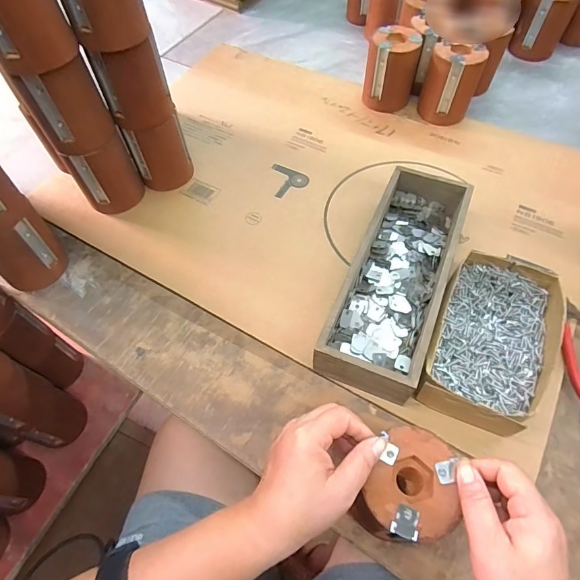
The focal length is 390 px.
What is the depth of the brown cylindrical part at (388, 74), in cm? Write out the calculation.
Endpoints: (398, 24), (380, 112)
Physical size ≈ 14.6 cm
Size in pixels = √((398 − 380)² + (112 − 24)²) = 90 px
Distance from the camera = focal length × physical size ÷ size in pixels = 390 × 14.6 ÷ 90 = 63.3 cm
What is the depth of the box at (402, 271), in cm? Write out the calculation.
Endpoints: (423, 173), (359, 389)
Physical size ≈ 26.5 cm
Size in pixels = √((423 − 359)² + (389 − 173)²) = 225 px
Distance from the camera = focal length × physical size ÷ size in pixels = 390 × 26.5 ÷ 225 = 45.9 cm
